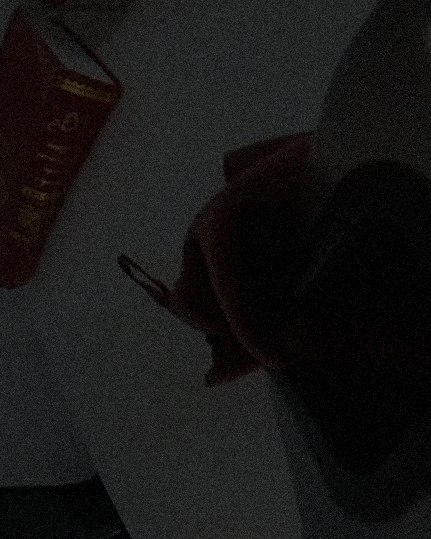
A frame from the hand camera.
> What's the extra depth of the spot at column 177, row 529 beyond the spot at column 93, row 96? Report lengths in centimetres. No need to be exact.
Estimated 3 cm.
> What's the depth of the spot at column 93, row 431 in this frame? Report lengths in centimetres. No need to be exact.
About 26 cm.
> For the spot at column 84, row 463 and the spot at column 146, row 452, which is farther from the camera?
Probably the spot at column 84, row 463.
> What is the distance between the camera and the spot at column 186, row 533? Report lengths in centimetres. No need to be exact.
I'd estimate 19 cm.
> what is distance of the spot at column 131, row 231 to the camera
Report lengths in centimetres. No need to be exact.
The camera is 19 cm from the spot at column 131, row 231.
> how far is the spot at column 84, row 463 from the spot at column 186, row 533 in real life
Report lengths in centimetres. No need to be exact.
Looks like 120 cm.
